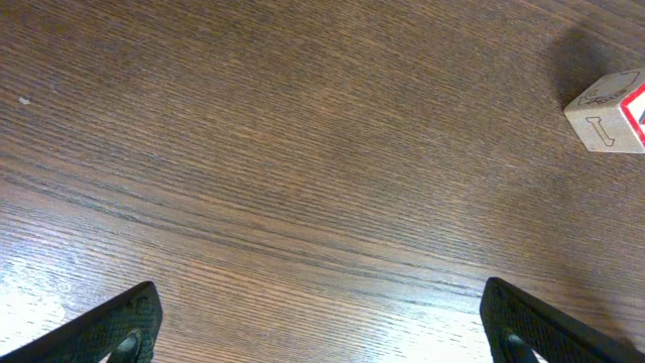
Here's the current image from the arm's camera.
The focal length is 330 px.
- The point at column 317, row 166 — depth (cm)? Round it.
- 17 centimeters
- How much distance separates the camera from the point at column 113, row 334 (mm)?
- 74 millimeters
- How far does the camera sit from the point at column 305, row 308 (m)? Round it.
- 0.18 meters
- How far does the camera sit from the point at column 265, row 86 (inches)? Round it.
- 6 inches
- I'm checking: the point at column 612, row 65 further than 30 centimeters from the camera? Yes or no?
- No
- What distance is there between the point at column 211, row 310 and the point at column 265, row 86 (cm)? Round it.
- 12 centimeters
